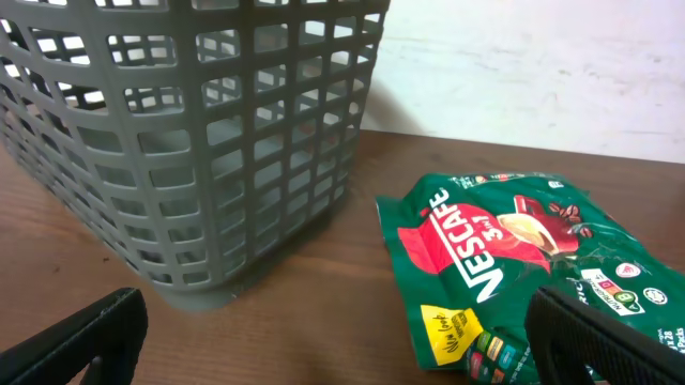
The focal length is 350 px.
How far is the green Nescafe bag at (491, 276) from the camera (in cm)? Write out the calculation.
Physical size ≈ 20.3 cm
Opposite edges: (401, 294), (643, 247)
Apparent size = √((643 - 401)² + (294 - 247)²) = 247 px
Distance = focal length × physical size / apparent size = 350 × 20.3 / 247 = 28.8 cm
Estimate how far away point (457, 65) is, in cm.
54.8
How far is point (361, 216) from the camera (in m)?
0.409
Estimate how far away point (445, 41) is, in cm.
53.1
